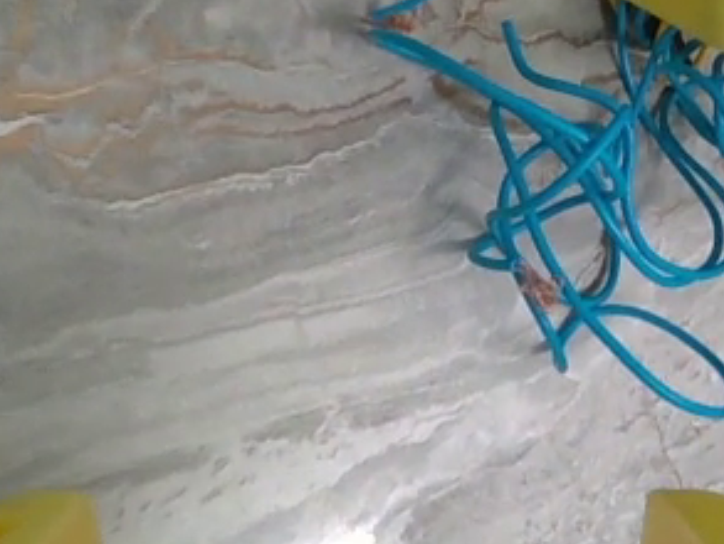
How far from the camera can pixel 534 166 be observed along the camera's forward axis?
0.589 feet

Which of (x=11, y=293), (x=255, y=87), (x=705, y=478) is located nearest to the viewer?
(x=11, y=293)

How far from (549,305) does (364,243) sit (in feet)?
0.138

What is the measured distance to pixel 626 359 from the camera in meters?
0.176

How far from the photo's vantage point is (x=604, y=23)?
0.197 metres

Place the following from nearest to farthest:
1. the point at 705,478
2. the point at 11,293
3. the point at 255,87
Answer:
the point at 11,293 → the point at 255,87 → the point at 705,478

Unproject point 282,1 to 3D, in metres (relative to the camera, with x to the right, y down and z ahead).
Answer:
(-0.013, -0.043, 0.150)

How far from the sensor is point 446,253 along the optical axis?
0.165 metres

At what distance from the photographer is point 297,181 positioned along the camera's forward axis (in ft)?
0.488

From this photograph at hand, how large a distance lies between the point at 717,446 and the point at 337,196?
103mm

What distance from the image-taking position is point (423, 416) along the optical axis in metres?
0.159

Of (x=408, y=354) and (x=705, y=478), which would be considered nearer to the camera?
(x=408, y=354)

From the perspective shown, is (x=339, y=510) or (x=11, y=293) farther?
(x=339, y=510)

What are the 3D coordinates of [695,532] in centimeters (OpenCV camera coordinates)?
(2.8, 2.1, 8.2)

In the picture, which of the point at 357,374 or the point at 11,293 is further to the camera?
the point at 357,374

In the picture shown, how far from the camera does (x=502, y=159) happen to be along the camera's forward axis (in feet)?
0.566

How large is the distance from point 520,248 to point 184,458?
7.3 cm

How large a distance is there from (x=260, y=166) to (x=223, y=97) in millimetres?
12

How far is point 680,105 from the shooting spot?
20.4cm

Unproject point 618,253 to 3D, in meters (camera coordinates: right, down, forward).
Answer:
(0.050, -0.004, 0.190)

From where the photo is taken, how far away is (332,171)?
0.500 ft
